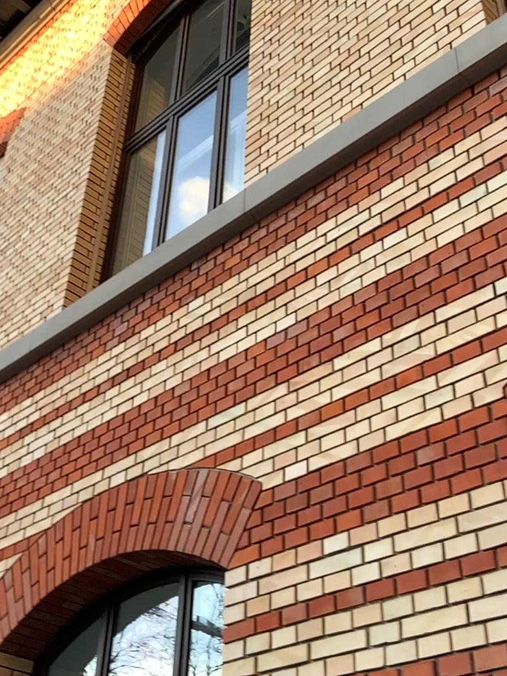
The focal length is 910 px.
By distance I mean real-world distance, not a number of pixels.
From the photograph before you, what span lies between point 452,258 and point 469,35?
3.69 feet

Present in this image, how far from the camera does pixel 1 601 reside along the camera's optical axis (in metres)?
4.85

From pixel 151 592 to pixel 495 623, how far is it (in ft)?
6.69

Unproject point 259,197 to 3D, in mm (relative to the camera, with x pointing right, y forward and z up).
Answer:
(28, 4647, 718)

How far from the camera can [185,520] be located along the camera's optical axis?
404 centimetres

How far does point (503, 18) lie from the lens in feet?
12.4

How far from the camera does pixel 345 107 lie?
456 cm

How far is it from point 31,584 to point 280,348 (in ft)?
6.06

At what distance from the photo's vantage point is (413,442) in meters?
3.30

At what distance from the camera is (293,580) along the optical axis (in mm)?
3408

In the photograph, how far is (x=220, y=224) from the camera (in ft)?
15.9

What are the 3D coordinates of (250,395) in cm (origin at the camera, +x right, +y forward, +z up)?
(-1, 408, -26)

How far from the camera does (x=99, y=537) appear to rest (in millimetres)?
4473

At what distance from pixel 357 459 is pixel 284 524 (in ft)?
1.29

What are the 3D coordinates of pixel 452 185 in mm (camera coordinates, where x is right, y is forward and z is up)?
(822, 3744, 632)

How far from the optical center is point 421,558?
10.0ft
